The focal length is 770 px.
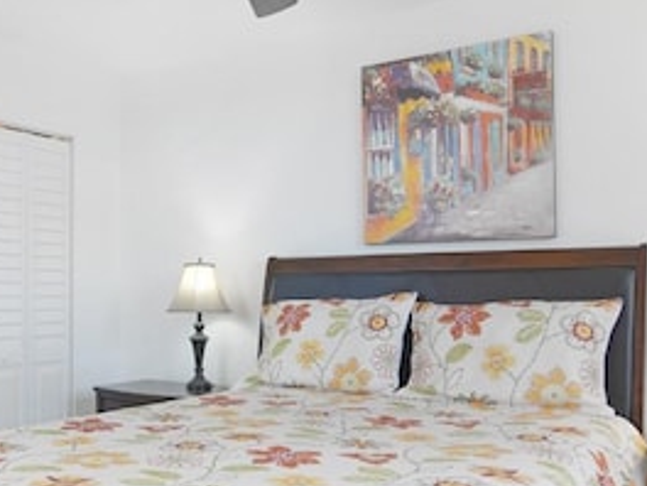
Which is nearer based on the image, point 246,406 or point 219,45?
point 246,406

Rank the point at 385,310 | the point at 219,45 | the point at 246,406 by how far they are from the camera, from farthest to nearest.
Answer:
the point at 219,45, the point at 385,310, the point at 246,406

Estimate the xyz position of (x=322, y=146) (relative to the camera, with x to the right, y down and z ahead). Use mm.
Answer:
(-25, -460, 3795)

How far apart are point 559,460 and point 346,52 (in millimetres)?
2356

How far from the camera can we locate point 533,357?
9.15 ft

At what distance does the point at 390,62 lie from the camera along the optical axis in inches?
142

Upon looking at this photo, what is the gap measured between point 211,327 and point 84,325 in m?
0.75

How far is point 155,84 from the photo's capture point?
14.3 ft

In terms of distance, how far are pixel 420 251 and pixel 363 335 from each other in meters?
0.56

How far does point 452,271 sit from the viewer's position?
10.8 feet

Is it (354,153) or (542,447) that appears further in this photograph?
(354,153)

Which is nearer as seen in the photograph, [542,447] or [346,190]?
[542,447]

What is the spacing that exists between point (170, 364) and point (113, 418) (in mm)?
1898

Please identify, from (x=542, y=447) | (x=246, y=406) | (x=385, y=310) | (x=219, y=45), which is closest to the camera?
(x=542, y=447)

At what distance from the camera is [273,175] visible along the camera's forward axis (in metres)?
3.93

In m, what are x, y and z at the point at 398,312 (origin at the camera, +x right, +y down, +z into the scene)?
(0.28, 0.29, 3.15)

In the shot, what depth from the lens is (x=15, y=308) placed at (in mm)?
3721

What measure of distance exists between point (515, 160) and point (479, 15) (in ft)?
2.13

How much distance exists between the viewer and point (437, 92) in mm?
3490

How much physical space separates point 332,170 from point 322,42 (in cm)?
62

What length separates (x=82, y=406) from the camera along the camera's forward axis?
4.06 meters

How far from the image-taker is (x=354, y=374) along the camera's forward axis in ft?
9.90

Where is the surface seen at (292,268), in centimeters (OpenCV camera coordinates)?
(-16, 13, 367)
